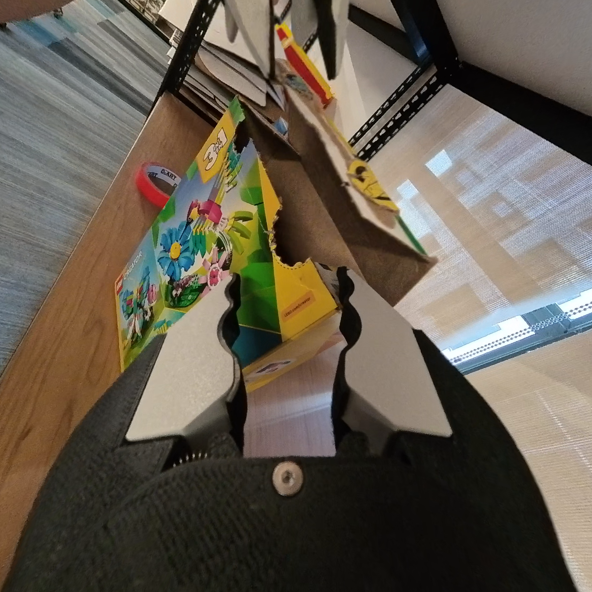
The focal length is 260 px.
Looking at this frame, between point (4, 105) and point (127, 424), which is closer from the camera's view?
point (127, 424)

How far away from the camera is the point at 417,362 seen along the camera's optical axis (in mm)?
80

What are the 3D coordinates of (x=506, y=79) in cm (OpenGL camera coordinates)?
(49.7, 51.2, -62.6)

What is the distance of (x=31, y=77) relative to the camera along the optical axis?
6.424ft

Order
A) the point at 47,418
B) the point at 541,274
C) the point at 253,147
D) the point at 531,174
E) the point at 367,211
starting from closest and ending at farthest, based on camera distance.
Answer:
the point at 367,211, the point at 253,147, the point at 47,418, the point at 541,274, the point at 531,174

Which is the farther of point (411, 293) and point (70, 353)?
point (411, 293)

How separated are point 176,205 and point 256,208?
116 millimetres

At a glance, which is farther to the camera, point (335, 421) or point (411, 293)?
point (411, 293)

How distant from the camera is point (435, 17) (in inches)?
26.66

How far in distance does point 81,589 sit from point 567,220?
68.9cm

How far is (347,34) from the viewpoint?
1424mm

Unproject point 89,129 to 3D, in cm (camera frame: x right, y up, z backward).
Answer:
(-167.4, 134.8, -208.7)

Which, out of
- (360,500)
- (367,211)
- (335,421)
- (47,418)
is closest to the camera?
(360,500)

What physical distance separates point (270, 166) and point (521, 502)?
18.0 centimetres

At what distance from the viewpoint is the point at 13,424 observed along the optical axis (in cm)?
20.6

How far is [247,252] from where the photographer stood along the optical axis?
0.538 ft

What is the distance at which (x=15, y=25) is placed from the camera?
2144 mm

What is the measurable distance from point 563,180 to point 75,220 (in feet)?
7.146

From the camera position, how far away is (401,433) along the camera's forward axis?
0.204ft

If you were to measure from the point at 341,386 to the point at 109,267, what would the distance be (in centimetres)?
36.9

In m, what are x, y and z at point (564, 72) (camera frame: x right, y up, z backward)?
(0.463, 0.387, -0.459)

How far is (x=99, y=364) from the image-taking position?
0.883 feet

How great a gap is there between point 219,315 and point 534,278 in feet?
1.946
